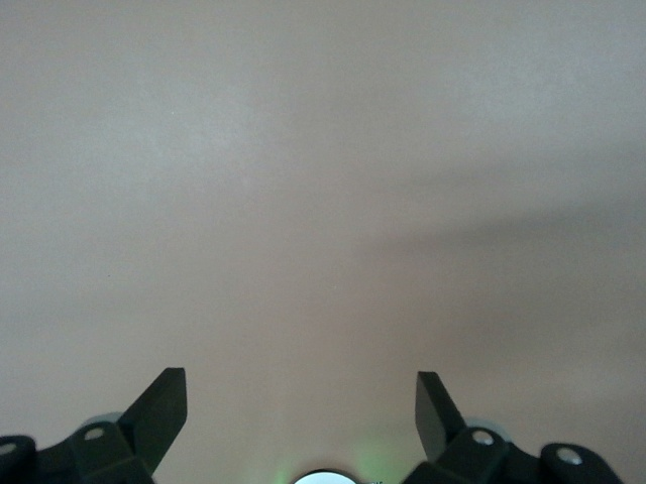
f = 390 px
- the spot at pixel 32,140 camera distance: 55.5 cm
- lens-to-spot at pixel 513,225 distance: 57.9 cm
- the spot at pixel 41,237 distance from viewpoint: 58.7 cm
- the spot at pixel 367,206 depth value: 57.4 cm
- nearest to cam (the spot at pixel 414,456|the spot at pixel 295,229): The spot at pixel 295,229
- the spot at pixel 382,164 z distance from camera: 56.0 cm
